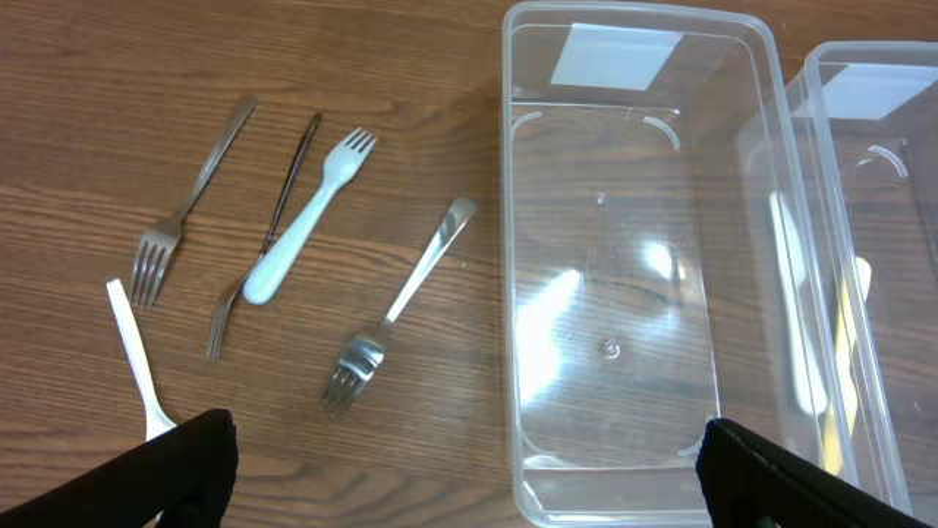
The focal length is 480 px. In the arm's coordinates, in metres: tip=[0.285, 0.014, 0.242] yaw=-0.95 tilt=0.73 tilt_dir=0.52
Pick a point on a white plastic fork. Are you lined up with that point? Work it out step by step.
White plastic fork: at (305, 217)
Where the gripper would land if lowered straight down: (436, 405)
Gap right in the picture ~ -0.103 m
Gap up in the picture ~ 0.134 m
Picture right, in the arm's axes = (cos(yaw), sin(yaw)) = (cos(-0.95), sin(-0.95)) = (0.582, -0.813)
Picture up, in the arm's axes = (-sin(yaw), cos(yaw)) = (0.813, 0.582)
Move = gap right * picture right + gap up * picture up = -0.103 * (0.582, -0.813) + 0.134 * (0.813, 0.582) = (0.049, 0.162) m
Target = tip + move = (0.285, 0.014) + (0.049, 0.162) = (0.334, 0.176) m
Length of the move = sqrt(0.049**2 + 0.162**2) = 0.169 m
Lined up (within 0.02 m)? 0.169 >= 0.02, so no
